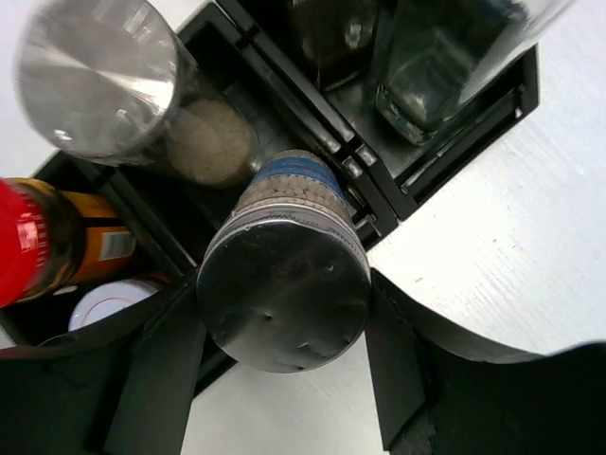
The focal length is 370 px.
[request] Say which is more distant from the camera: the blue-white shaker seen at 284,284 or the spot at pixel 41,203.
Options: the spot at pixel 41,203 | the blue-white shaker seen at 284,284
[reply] the spot at pixel 41,203
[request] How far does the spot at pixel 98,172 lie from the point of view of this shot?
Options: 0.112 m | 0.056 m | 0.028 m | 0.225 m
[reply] 0.225 m
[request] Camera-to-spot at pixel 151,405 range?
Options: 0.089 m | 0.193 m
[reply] 0.089 m
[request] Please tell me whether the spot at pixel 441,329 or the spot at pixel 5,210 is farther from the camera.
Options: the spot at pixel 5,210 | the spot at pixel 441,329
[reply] the spot at pixel 5,210
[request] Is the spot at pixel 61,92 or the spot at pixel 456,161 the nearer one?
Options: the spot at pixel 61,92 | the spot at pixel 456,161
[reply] the spot at pixel 61,92
